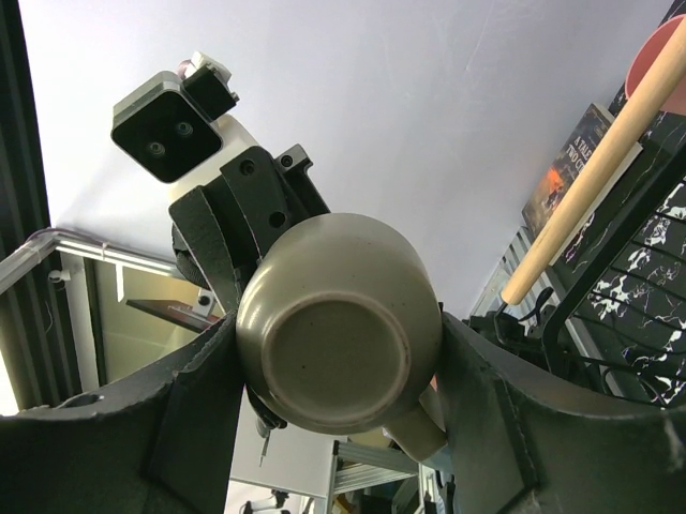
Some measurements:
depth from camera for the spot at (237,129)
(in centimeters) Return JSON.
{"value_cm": 22.7}
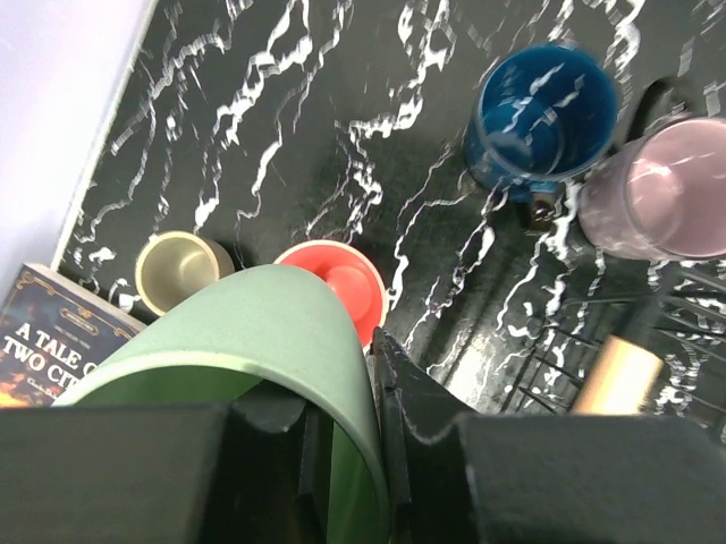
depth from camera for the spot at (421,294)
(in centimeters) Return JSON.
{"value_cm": 36.9}
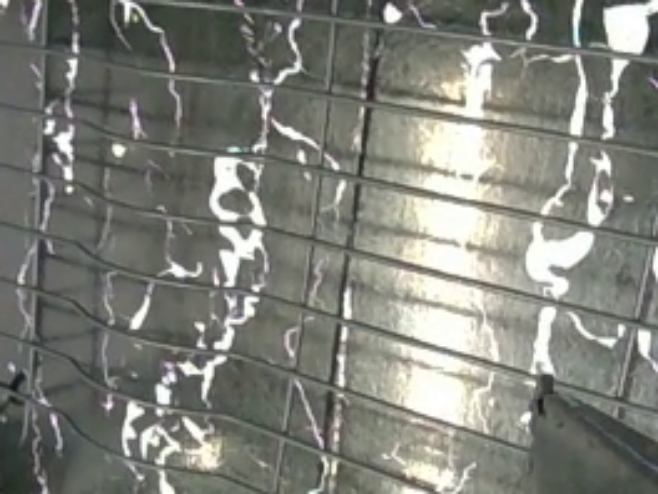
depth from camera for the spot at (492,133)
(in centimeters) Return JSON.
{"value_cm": 33.9}
